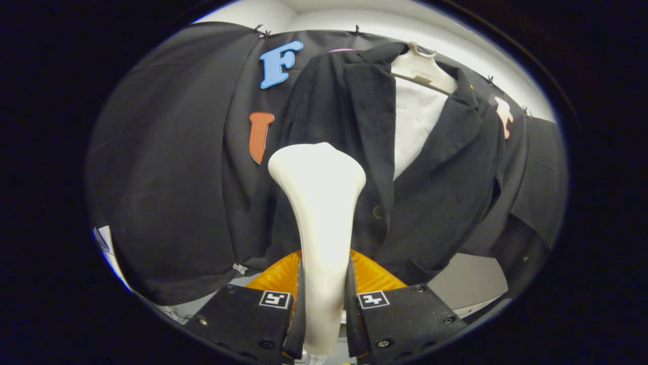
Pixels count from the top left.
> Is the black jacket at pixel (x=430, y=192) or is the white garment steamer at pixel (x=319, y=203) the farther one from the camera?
the black jacket
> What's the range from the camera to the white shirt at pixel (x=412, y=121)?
193 mm
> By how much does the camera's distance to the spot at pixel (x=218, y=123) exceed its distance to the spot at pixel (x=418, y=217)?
452 mm
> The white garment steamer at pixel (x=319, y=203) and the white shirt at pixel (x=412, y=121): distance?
188 mm
